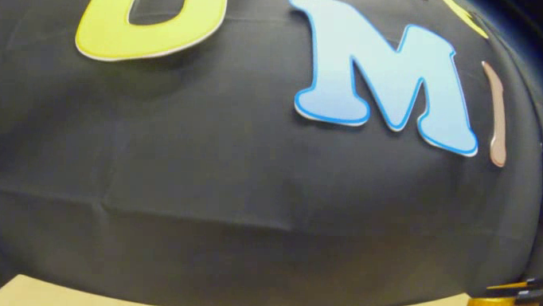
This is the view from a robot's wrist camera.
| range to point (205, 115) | 37.3 cm |
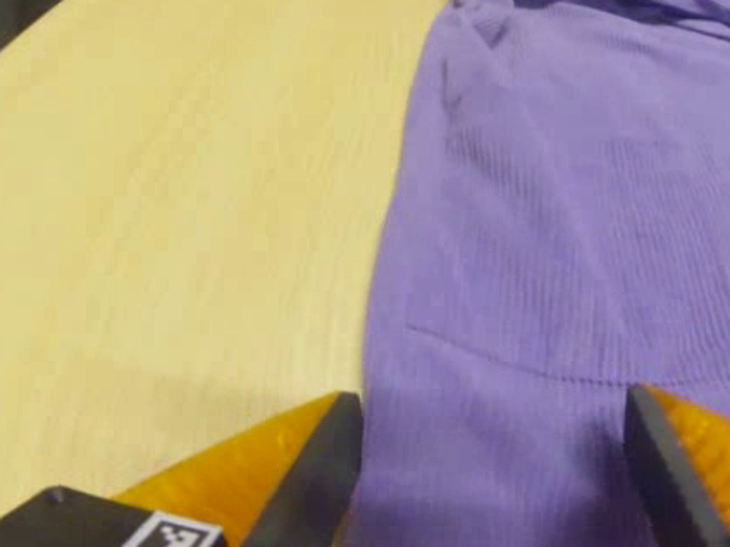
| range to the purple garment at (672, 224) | 21.1 cm |
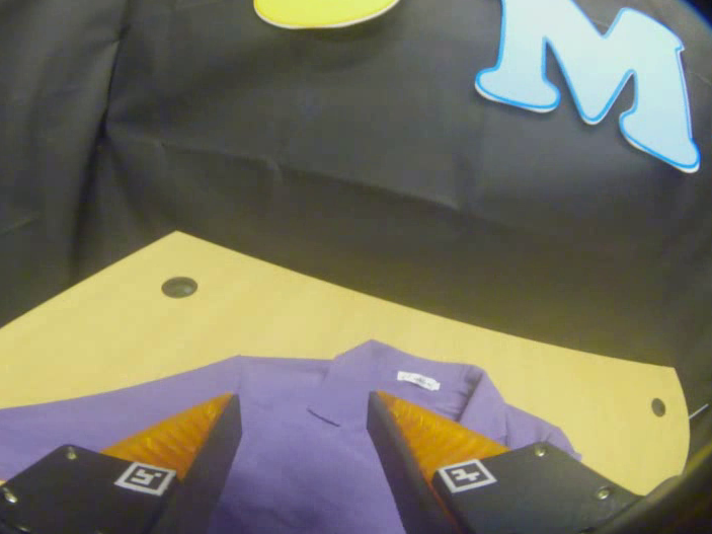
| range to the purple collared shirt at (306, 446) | 24.6 cm |
